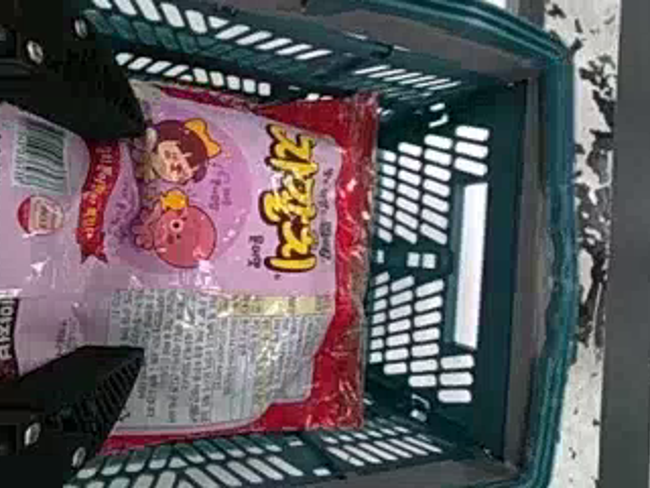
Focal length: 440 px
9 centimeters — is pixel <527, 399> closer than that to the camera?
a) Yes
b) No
b)
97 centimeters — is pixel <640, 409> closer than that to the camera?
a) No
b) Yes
a)
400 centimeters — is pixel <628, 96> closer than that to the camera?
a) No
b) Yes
b)
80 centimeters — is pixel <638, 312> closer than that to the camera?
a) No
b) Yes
a)
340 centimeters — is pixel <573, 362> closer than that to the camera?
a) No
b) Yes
b)
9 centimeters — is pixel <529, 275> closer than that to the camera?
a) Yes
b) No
b)
